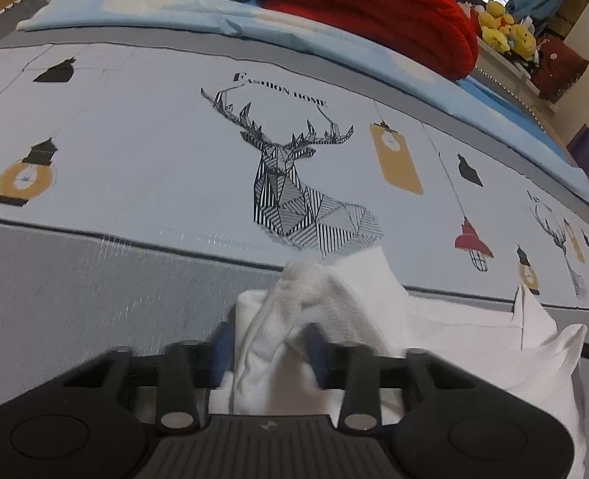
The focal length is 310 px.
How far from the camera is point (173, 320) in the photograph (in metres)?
0.19

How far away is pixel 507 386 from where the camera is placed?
0.25 metres

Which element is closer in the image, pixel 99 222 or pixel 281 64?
pixel 99 222

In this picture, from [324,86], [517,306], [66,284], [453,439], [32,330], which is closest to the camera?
[453,439]

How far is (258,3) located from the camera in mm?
565

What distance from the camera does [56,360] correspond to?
0.14 metres

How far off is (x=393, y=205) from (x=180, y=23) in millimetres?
448

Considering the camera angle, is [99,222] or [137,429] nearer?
[137,429]

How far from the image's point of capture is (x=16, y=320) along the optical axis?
14.3 centimetres

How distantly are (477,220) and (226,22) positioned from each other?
505 millimetres

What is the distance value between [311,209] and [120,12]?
50.8 centimetres

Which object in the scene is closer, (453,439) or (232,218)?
(453,439)

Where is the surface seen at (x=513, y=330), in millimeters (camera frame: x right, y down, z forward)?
(263, 102, 292)

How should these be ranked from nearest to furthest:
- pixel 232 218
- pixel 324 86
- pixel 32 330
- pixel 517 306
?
pixel 32 330 < pixel 232 218 < pixel 517 306 < pixel 324 86

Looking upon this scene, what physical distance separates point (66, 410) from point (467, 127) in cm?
74.4

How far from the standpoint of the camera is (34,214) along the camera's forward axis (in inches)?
7.21

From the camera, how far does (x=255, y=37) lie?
45.0 centimetres

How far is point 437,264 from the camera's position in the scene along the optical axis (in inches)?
11.87

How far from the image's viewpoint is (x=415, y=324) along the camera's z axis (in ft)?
0.78

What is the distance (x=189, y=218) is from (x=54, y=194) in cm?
12.1

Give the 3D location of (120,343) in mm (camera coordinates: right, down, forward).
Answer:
(-109, 65, 167)

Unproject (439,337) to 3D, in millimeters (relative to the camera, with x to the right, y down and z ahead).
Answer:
(132, 86, 249)

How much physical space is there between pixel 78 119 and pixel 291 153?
0.23m
